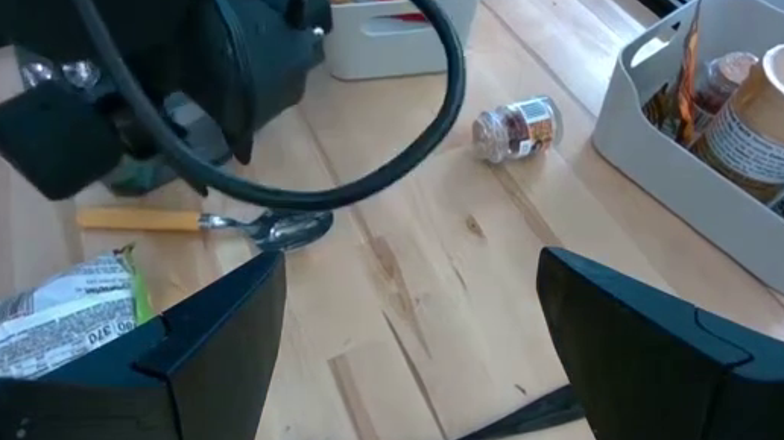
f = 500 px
Give the depth of the small jar at 518,128 relative to the camera. Give it in inches.
Answer: 13.8
The small jar at 518,128 — how long is it, in inches?
Answer: 2.4
Teleop here, how wide is the small jar at 518,128 so I can set the jaws, in inches?
Answer: 1.5
